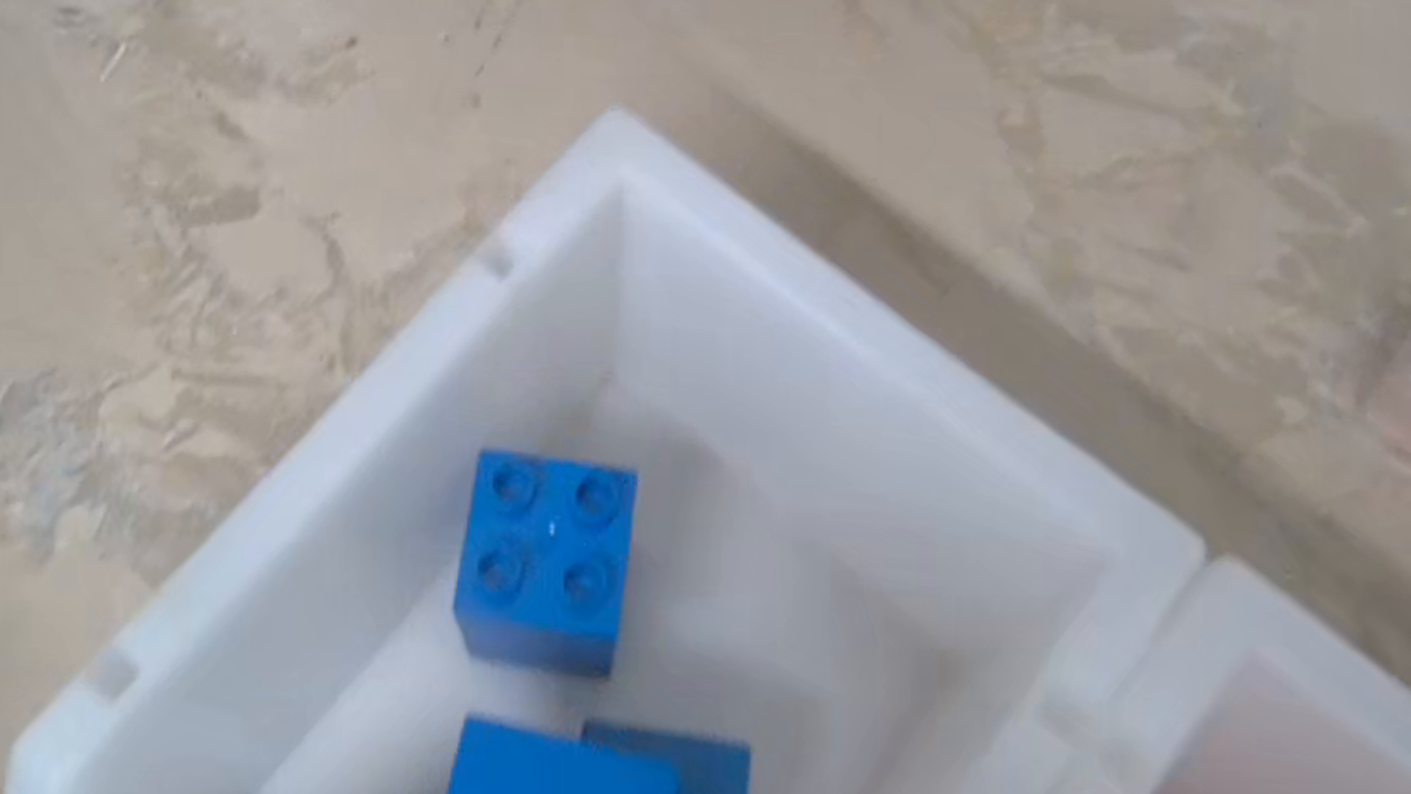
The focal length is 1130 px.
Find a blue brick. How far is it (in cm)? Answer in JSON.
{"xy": [536, 580], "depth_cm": 21.4}
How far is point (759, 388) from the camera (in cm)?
21.6
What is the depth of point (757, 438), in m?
0.235
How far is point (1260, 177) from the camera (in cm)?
28.5
